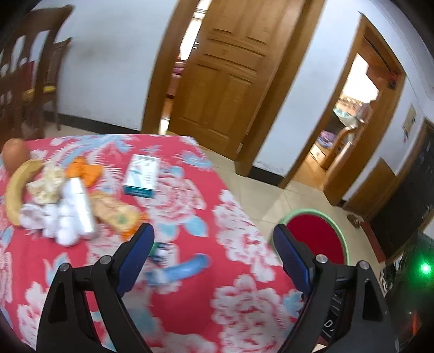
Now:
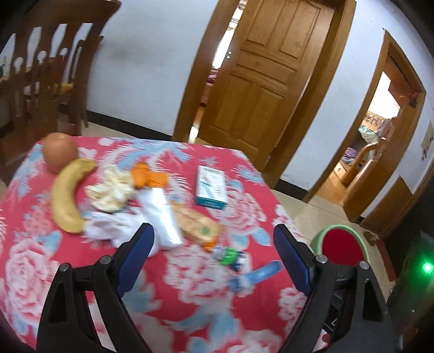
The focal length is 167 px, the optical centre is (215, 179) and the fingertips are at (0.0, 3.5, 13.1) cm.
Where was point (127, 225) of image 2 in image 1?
[51, 215]
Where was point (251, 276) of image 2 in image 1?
[173, 271]
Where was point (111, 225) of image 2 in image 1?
[35, 214]
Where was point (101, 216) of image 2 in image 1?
[29, 207]
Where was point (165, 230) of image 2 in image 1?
[79, 219]
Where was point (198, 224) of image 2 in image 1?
[116, 212]
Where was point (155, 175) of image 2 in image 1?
[89, 168]
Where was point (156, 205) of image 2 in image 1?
[72, 194]
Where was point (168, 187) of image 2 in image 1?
[101, 178]
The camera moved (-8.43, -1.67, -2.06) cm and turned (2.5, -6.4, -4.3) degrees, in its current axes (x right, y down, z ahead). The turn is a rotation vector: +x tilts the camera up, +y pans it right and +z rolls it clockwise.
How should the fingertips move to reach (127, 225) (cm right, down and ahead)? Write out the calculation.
Match in image 1: (51, 215)
Lens distortion: too large to triangulate
Depth by eye ≈ 15.3 cm
Right of the camera ≈ -9.1 cm
Down from the camera ≈ 4.8 cm
Offset = (right, down, depth) − fingertips = (-9.1, 4.8, 15.3) − (0.0, 3.5, 13.1) = (-9.1, 1.3, 2.2) cm
Between the fingers? no
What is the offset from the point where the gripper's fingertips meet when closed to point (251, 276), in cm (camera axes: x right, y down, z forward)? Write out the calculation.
Match in image 1: (173, 271)
Lens distortion: too large to triangulate
Depth by eye ≈ 18.2 cm
Right of the camera ≈ 4.6 cm
Down from the camera ≈ 12.3 cm
Offset = (right, down, depth) − fingertips = (4.6, 12.3, 18.2) − (0.0, 3.5, 13.1) = (4.6, 8.8, 5.1) cm
Between the fingers? no
